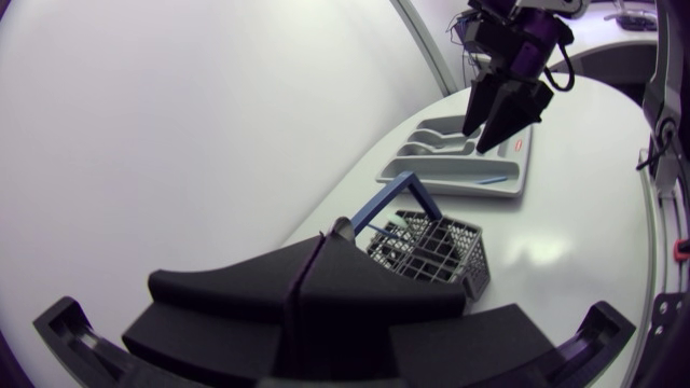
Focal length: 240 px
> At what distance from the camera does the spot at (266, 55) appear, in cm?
71.5
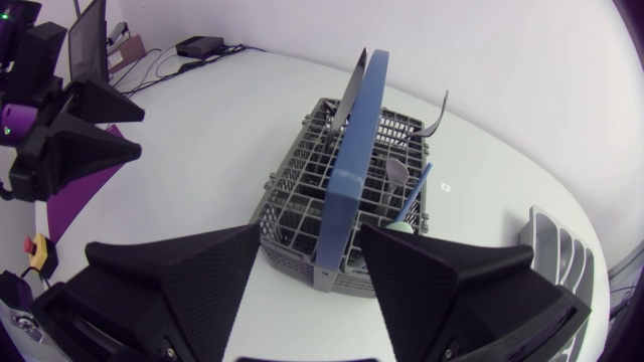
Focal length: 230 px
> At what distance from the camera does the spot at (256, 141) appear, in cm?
42.9
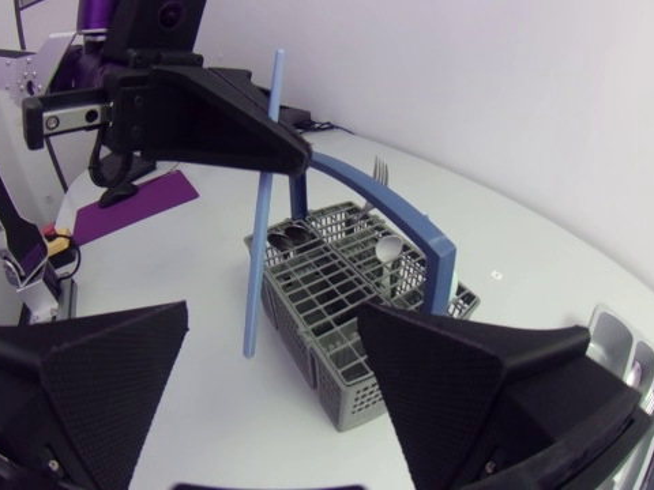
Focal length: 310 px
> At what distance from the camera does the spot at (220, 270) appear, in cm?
48.2
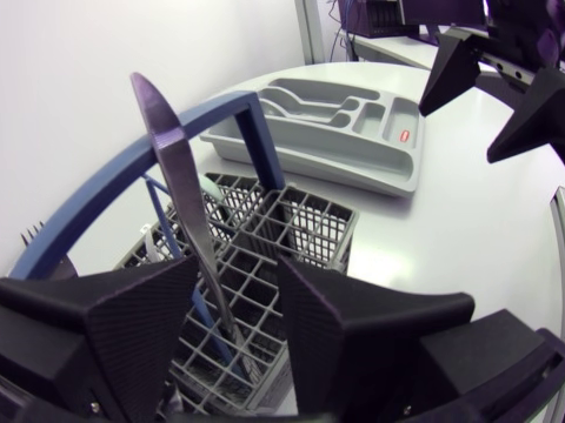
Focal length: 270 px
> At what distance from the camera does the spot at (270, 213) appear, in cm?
19.5
